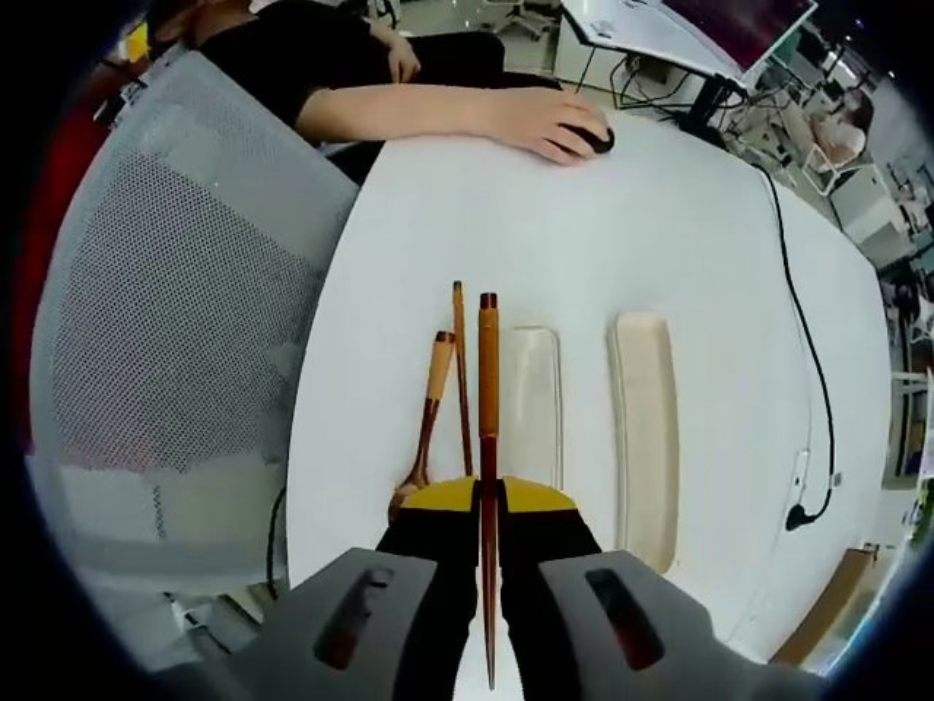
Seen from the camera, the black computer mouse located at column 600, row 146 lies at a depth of 278 mm.
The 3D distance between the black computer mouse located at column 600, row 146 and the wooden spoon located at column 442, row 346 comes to 278 mm.
